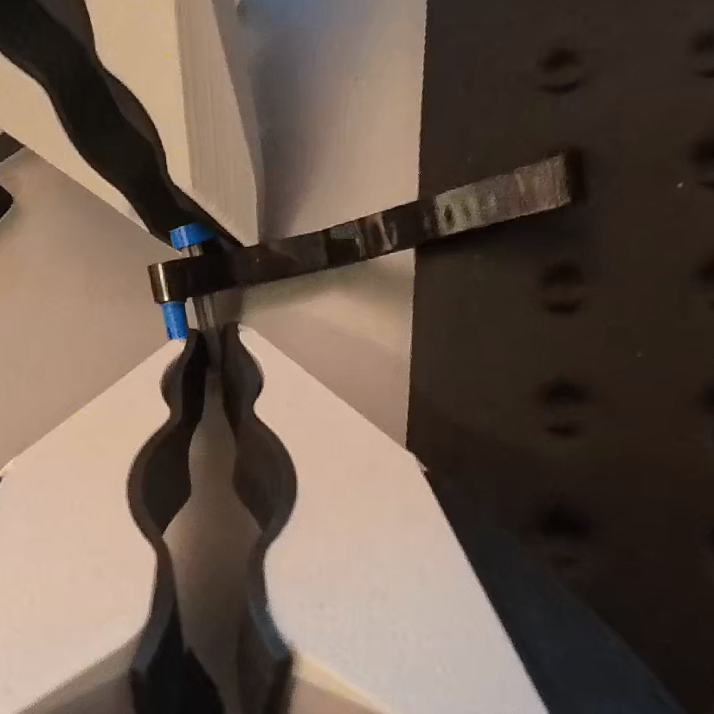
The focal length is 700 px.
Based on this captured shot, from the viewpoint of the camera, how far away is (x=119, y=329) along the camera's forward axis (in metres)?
0.15

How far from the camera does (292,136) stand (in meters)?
0.17

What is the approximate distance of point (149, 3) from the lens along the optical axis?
10.8 centimetres

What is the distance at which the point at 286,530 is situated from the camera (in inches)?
3.27

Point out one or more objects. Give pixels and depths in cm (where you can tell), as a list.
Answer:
- thin black liftarm (371, 236): 14.1 cm
- blue pin (176, 321)
